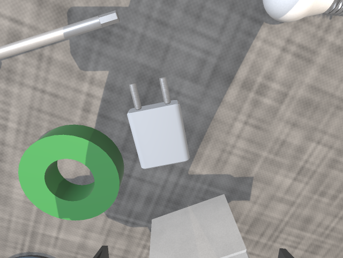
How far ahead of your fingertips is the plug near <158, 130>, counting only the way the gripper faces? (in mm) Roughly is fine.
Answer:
About 48 millimeters.
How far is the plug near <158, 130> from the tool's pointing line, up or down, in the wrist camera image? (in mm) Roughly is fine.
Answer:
Shift 49 millimeters up to line up.
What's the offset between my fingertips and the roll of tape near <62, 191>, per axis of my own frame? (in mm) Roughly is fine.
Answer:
Head 87 millimeters left, 4 millimeters up and 49 millimeters forward.
